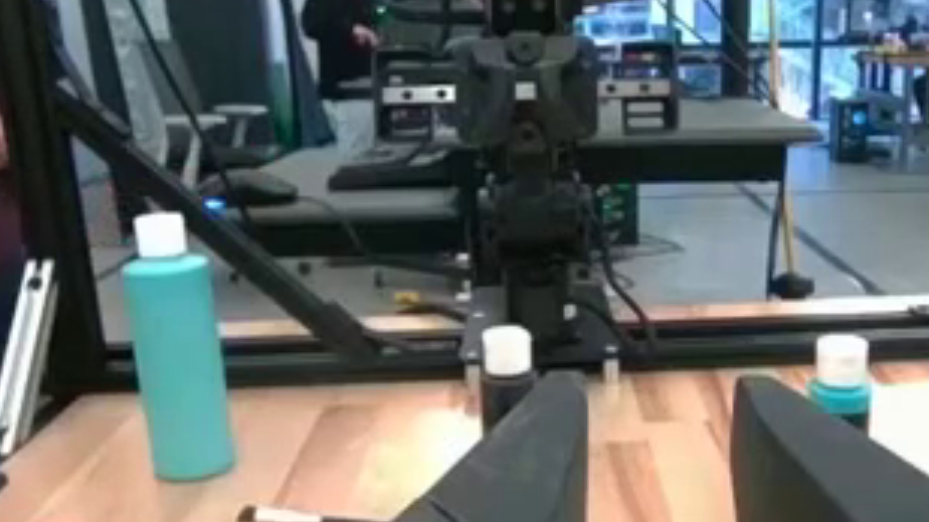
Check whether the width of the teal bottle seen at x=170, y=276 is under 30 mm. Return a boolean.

false

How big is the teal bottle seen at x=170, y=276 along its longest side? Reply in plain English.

End to end, the teal bottle seen at x=170, y=276 spans about 161 mm.

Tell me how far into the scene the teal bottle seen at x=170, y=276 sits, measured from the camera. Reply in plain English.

The camera depth at the teal bottle seen at x=170, y=276 is 561 mm.

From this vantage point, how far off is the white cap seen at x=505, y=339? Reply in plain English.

The camera is separated from the white cap seen at x=505, y=339 by 546 mm.

